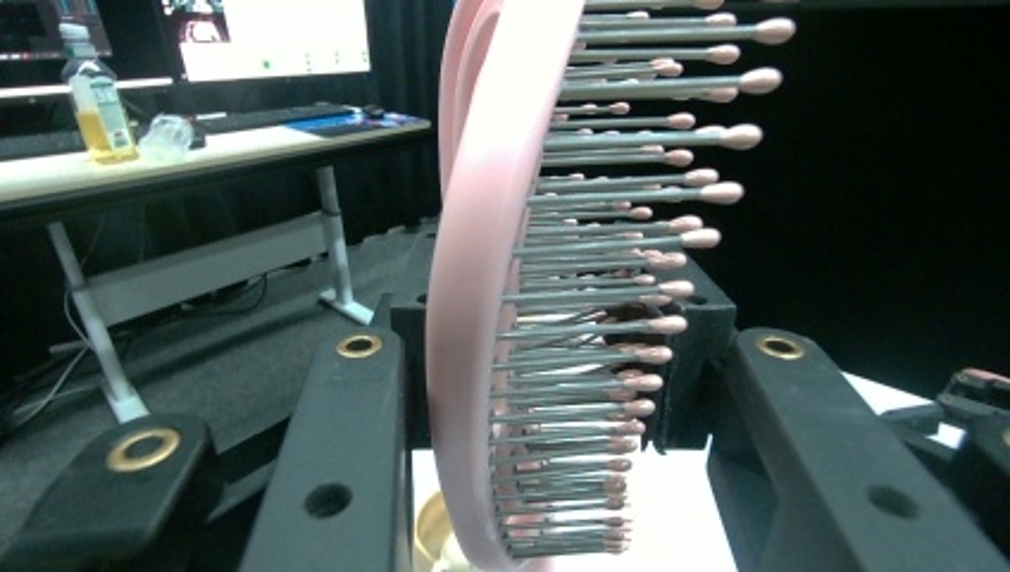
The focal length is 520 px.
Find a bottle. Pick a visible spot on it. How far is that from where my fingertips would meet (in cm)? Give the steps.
Where the fingertips would meet: pixel (551, 295), depth ≈ 11.2 cm
Bottle: pixel (98, 113), depth ≈ 98.9 cm
Ahead = object depth − fingertip depth = 98.9 − 11.2 = 87.7 cm
Right of the fingertips ≈ -79.4 cm
Down from the fingertips ≈ -33.7 cm
Distance = √(ahead² + right² + down²) = √(87.7² + (-79.4)² + (-33.7)²) = 123.0 cm
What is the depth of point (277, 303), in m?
2.020
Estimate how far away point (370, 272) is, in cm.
223.9
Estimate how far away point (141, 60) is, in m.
1.310
